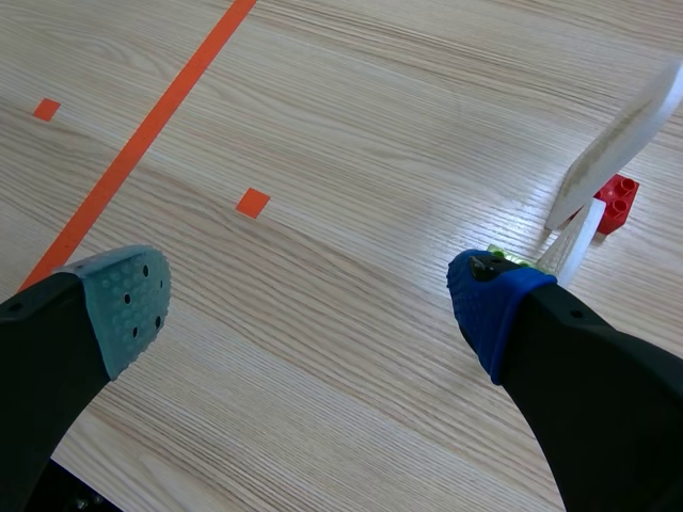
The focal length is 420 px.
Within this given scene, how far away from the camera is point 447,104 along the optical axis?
32.5 cm

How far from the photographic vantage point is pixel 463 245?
0.940 feet

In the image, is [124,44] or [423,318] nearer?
[423,318]

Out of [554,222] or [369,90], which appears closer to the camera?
[554,222]

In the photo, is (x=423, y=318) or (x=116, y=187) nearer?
(x=423, y=318)

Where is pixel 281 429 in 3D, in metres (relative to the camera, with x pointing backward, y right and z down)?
(-0.260, -0.042, 0.110)

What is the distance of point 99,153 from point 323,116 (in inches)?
7.43

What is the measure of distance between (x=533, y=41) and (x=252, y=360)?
33.0 centimetres

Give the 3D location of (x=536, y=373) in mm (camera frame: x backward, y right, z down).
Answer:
(-89, 41, 26)

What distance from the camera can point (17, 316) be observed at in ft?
0.234

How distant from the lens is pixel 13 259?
12.49 inches

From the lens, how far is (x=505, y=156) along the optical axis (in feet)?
1.001

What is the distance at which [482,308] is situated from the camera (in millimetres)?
104

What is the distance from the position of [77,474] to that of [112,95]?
0.980ft

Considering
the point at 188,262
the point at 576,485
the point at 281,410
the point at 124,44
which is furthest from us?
the point at 124,44

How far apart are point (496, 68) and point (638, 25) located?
0.120 m

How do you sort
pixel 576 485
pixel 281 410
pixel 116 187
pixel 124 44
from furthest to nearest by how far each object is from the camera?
pixel 124 44, pixel 116 187, pixel 281 410, pixel 576 485

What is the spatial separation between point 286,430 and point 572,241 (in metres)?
0.195

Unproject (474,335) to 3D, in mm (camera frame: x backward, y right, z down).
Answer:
(-110, 33, 21)

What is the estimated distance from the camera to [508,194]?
29.5cm

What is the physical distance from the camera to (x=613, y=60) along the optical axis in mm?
322

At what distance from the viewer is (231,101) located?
347 mm

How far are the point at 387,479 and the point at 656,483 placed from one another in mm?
210
